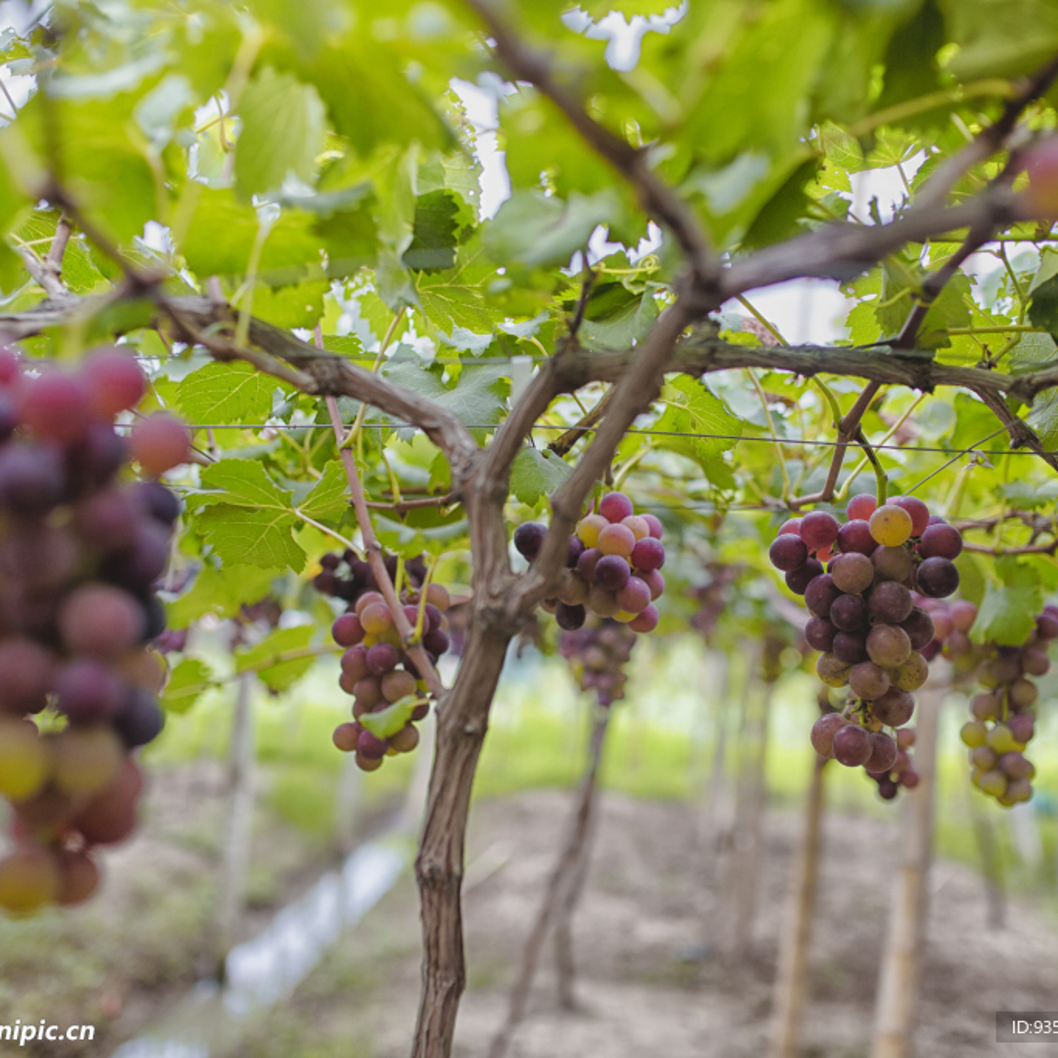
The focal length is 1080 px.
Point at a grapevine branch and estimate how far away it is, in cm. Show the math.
Location: (378, 555)
Edges: (324, 400), (436, 696)
Apparent span = √((436 - 324)² + (696 - 400)²) = 316 px
Physical span ≈ 20.7 cm
Distance from the camera = focal length · physical span / apparent span = 1080 · 20.7 / 316 = 70.7 cm
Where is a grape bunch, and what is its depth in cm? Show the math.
Location: (61, 601)
Edges: (56, 369), (61, 902)
Apparent span = √((61 - 56)² + (902 - 369)²) = 533 px
Physical span ≈ 21.9 cm
Distance from the camera = focal length · physical span / apparent span = 1080 · 21.9 / 533 = 44.4 cm
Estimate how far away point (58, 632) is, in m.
0.453
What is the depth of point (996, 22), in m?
0.460
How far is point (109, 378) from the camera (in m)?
0.445
